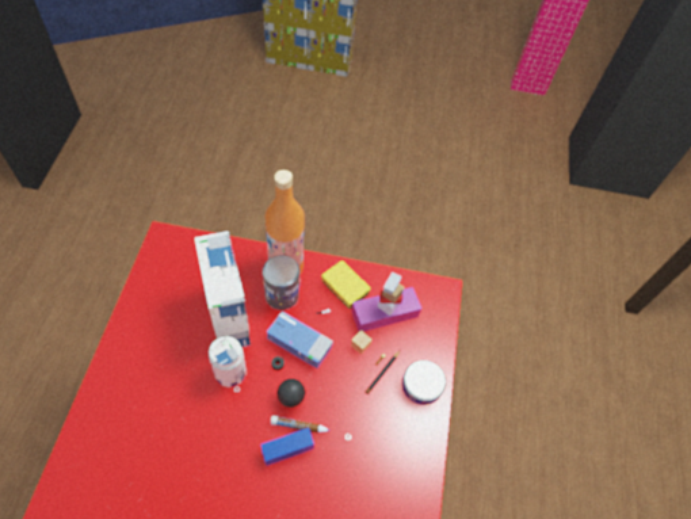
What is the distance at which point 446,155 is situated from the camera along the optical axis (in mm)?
2690

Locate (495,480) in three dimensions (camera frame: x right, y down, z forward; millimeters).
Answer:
(491, 724, 1922)

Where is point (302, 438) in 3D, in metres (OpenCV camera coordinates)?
(-0.078, 0.328, 1.073)

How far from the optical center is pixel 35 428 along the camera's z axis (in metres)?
1.903

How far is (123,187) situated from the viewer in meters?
2.462

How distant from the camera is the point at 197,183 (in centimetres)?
250.1

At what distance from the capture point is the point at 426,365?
117.3cm

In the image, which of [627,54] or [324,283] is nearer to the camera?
[324,283]

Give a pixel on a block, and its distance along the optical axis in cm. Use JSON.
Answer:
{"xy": [287, 446], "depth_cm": 106.2}

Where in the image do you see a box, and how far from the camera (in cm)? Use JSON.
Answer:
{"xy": [222, 287], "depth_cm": 105.6}

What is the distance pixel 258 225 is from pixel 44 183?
2.984 feet

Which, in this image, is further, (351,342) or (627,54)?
(627,54)

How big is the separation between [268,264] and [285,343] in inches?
6.33

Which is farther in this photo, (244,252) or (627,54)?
(627,54)

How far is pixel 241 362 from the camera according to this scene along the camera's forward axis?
43.28 inches

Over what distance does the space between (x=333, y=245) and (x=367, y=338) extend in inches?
47.23

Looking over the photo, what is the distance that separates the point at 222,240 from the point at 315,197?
1.418 metres

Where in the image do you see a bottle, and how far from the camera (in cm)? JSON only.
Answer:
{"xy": [285, 222], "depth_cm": 112.8}

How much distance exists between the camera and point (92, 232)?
2.332 meters

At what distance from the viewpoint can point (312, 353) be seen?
116.9 centimetres

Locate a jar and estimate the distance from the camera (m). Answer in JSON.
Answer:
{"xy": [228, 361], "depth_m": 1.065}
